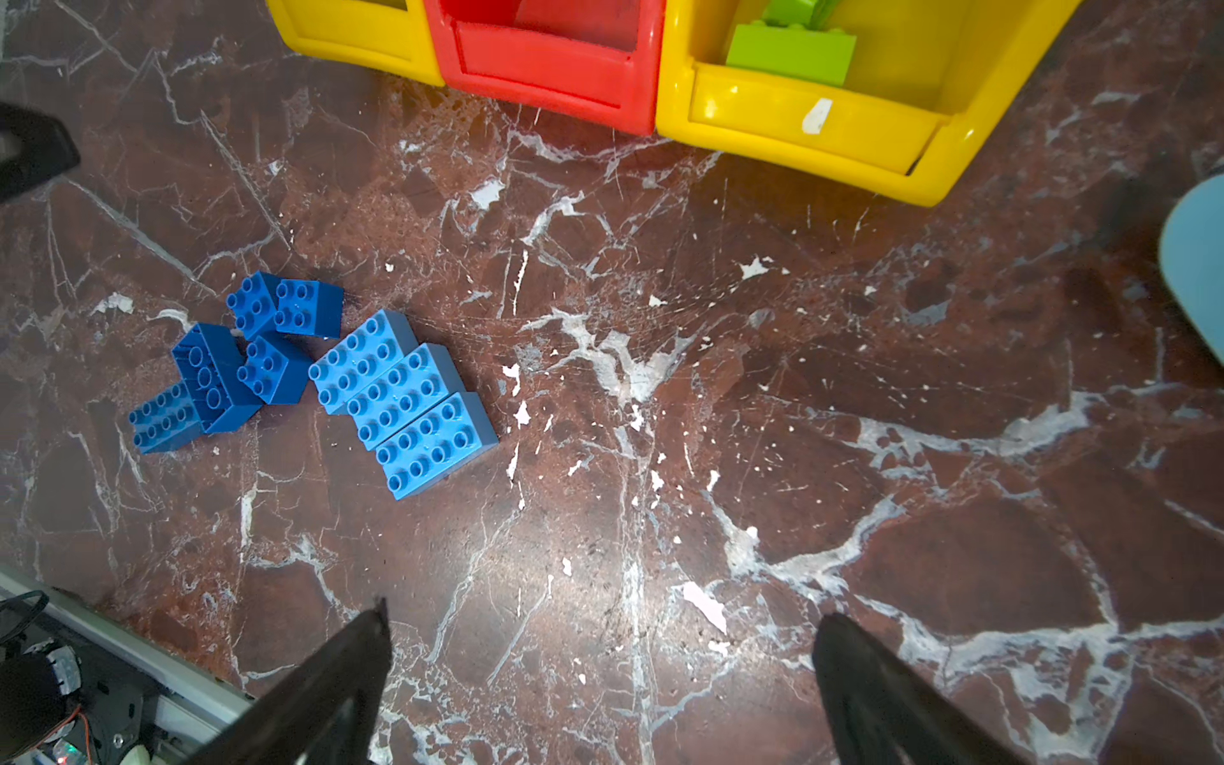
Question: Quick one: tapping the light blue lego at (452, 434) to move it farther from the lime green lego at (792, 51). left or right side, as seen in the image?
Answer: Right

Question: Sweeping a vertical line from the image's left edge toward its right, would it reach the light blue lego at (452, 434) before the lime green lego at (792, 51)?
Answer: Yes

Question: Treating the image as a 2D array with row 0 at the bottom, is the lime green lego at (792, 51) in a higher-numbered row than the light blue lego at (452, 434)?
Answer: Yes

